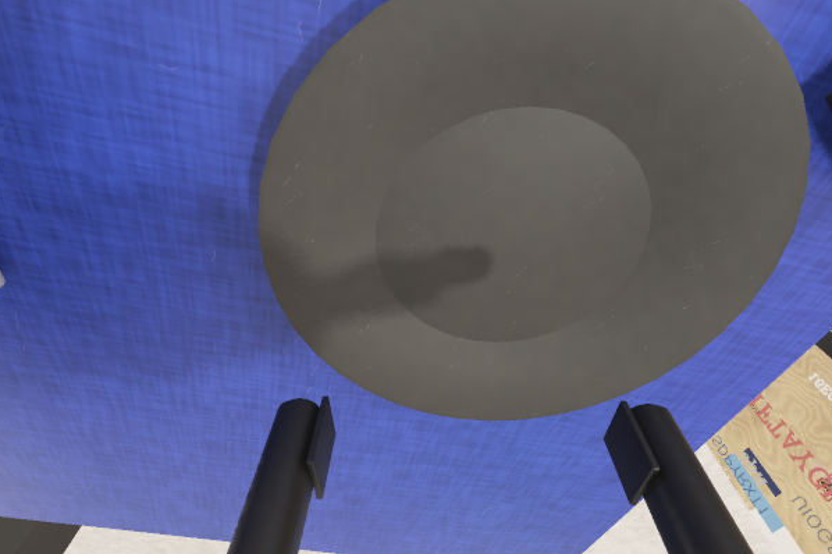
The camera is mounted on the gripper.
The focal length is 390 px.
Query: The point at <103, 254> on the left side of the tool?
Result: Yes
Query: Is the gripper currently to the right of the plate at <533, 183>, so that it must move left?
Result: No
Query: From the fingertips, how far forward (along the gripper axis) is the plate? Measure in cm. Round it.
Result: Approximately 9 centimetres
